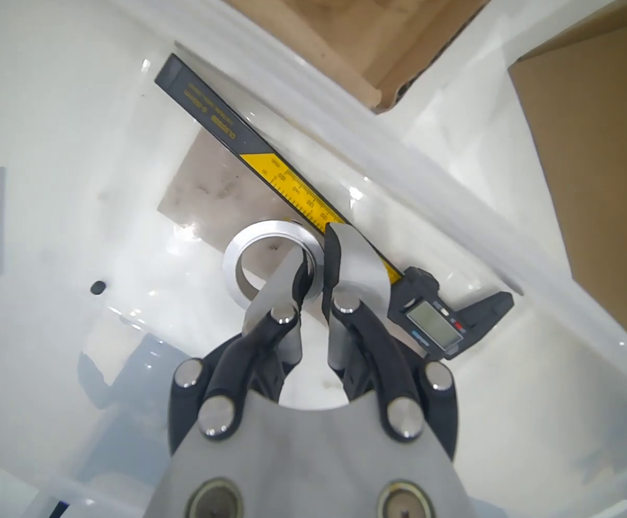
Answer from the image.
<question>From the camera, how far is the spot at pixel 446,418? [cm]</question>
<answer>6.2 cm.</answer>
<question>Let me check the distance from the flat brownish plate seen at 202,189 to the spot at pixel 197,349. [cm]</question>
<answer>12.2 cm.</answer>
<question>What distance is the flat brownish plate seen at 202,189 from the camera at? [cm]</question>
<answer>13.7 cm.</answer>
<question>Okay, the spot at pixel 286,301 versus the spot at pixel 368,99: which one's closer to the camera?</question>
<answer>The spot at pixel 368,99.</answer>
